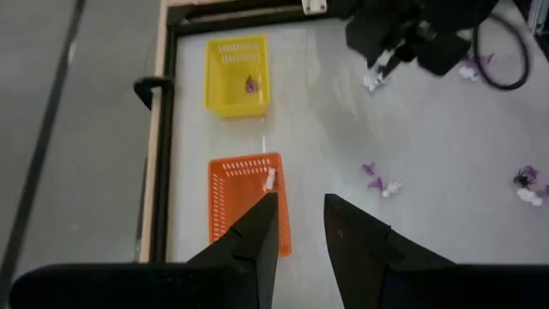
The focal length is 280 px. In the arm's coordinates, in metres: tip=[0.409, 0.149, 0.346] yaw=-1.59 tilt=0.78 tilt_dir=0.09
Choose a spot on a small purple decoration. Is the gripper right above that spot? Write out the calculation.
Small purple decoration: at (366, 167)
Where the gripper would land: (308, 262)
Gap right in the image ≈ 0.103 m
Gap up in the image ≈ 0.149 m
Image right, in the arm's axes = (cos(yaw), sin(yaw)) = (cos(-1.59), sin(-1.59)) = (-0.019, -1.000)
Image up, in the arm's axes = (-sin(yaw), cos(yaw)) = (1.000, -0.019)
Move = gap right × image right + gap up × image up = 0.103 × (-0.019, -1.000) + 0.149 × (1.000, -0.019) = (0.147, -0.106) m
New position = tip + move = (0.409, 0.149) + (0.147, -0.106) = (0.556, 0.043) m
Length of the move = √(0.147² + (-0.106)²) = 0.181 m
Lined up (within 0.02 m)? 0.181 ≥ 0.02, so no
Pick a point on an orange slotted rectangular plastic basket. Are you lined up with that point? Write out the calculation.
Orange slotted rectangular plastic basket: at (238, 172)
Where the gripper would land: (308, 262)
Gap right in the image ≈ -0.110 m
Gap up in the image ≈ 0.141 m
Image right, in the arm's axes = (cos(yaw), sin(yaw)) = (cos(-1.59), sin(-1.59)) = (-0.019, -1.000)
Image up, in the arm's axes = (-sin(yaw), cos(yaw)) = (1.000, -0.019)
Move = gap right × image right + gap up × image up = -0.110 × (-0.019, -1.000) + 0.141 × (1.000, -0.019) = (0.143, 0.107) m
New position = tip + move = (0.409, 0.149) + (0.143, 0.107) = (0.552, 0.256) m
Length of the move = √(0.143² + 0.107²) = 0.179 m
Lined up (within 0.02 m)? 0.179 ≥ 0.02, so no
